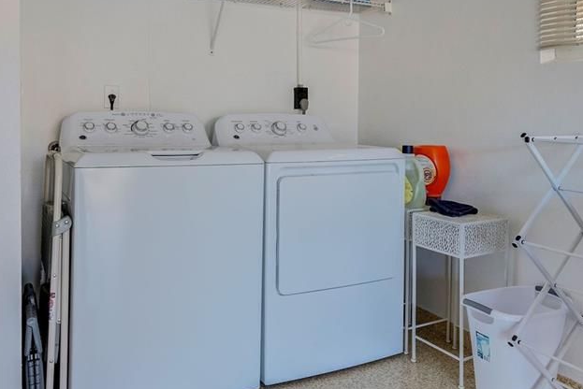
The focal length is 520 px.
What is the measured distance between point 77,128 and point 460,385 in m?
1.93

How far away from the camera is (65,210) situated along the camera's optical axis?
6.04ft

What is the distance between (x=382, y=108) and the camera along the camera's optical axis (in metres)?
2.93

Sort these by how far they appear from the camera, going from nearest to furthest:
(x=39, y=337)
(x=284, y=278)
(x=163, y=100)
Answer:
(x=39, y=337), (x=284, y=278), (x=163, y=100)

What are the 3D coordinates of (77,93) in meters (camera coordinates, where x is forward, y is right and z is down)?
(2.34, -0.98, -0.46)

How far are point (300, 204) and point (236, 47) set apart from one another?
1078 millimetres

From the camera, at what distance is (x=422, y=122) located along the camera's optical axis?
267 cm

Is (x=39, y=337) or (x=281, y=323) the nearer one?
(x=39, y=337)

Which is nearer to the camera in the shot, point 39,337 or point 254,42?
point 39,337

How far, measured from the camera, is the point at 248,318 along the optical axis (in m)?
2.04

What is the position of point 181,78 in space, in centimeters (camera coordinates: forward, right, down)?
(256, -55, -59)

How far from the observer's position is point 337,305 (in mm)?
2213

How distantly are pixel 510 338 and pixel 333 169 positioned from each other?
890 millimetres

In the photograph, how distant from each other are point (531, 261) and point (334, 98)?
1.49m

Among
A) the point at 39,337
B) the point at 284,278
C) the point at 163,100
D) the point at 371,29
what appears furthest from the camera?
the point at 371,29

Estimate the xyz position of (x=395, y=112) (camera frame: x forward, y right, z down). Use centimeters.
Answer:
(284, 57, -45)

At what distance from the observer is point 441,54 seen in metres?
2.53

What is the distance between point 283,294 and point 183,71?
1.23 m

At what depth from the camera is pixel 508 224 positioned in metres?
2.22

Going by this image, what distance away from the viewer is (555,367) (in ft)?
6.29

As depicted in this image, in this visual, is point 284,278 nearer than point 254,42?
Yes

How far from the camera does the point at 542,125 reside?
2066mm

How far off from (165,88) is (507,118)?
62.7 inches
